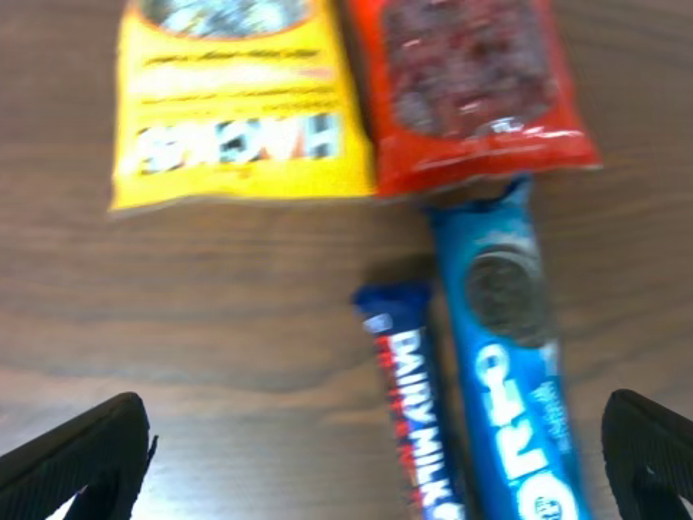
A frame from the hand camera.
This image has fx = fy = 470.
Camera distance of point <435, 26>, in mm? 218
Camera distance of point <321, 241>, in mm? 233
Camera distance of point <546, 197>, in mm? 244
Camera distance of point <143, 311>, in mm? 224
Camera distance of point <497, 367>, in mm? 194
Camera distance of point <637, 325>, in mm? 240
